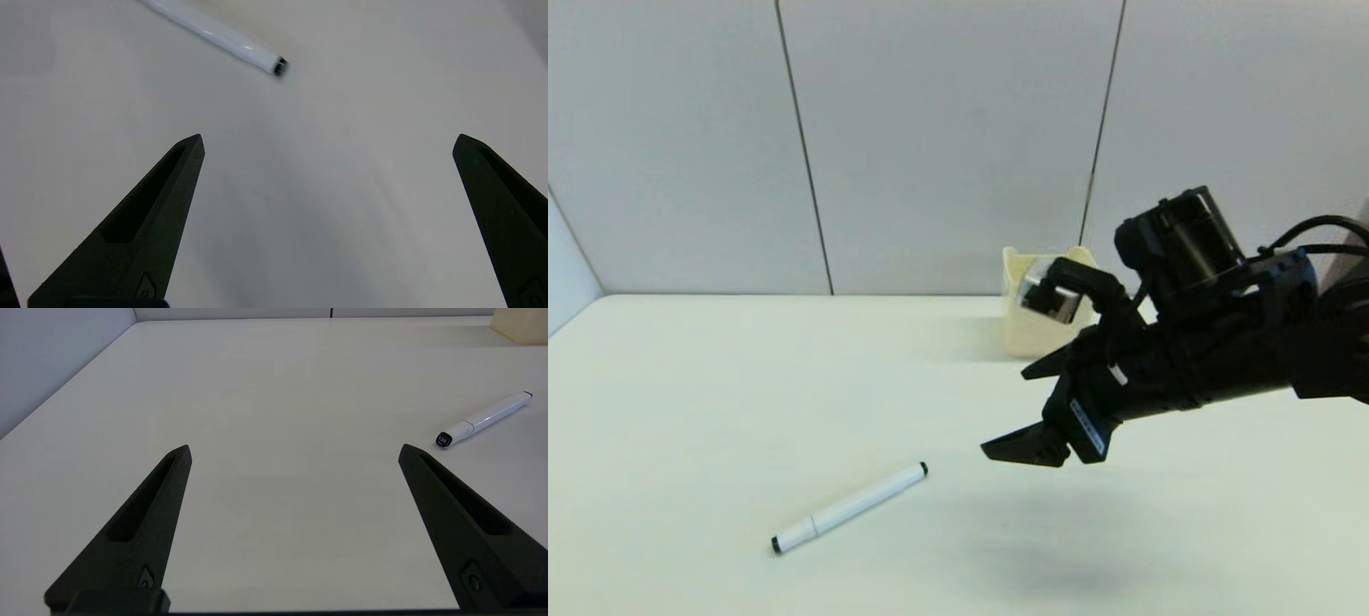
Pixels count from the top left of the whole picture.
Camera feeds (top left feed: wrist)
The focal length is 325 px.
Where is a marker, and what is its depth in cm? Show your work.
Position in the image: (201, 25)
Opposite edges: (194, 34), (206, 12)
Span in pixels = √((206 - 194)² + (34 - 12)²) = 25 px
Real span ≈ 2.0 cm
Distance from the camera = focal length · real span / span in pixels = 325 · 2.0 / 25 = 26.0 cm
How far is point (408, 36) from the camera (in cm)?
26.6
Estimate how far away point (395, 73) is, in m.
0.26
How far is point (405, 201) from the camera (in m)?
0.24
